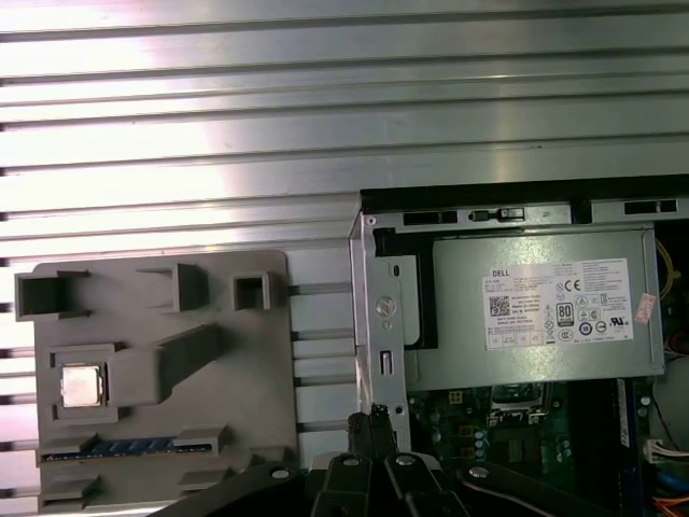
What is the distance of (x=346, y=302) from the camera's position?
1.230ft

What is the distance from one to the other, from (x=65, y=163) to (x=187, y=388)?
0.227 metres

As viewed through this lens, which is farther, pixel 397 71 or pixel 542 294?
pixel 397 71

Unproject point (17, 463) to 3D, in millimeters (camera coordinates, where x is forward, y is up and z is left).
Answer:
(365, -173, 283)

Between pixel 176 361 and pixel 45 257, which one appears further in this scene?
pixel 45 257

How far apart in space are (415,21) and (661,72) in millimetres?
233

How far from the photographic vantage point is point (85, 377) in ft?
1.145

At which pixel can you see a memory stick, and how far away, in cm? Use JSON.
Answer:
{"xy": [140, 446], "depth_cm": 34.6}

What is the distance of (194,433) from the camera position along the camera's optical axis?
13.82 inches

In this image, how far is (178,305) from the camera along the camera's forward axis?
32.6cm

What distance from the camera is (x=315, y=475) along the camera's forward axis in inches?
4.23

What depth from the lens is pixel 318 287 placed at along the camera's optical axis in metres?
0.375

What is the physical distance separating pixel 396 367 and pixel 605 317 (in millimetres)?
114

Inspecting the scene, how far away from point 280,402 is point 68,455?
0.561 ft

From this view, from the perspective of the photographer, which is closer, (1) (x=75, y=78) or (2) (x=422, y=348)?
(2) (x=422, y=348)

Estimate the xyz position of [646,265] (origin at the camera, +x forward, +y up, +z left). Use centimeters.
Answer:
(21.9, -0.1, -15.7)

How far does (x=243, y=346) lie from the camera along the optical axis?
366 mm

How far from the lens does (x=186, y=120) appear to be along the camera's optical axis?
37.8cm
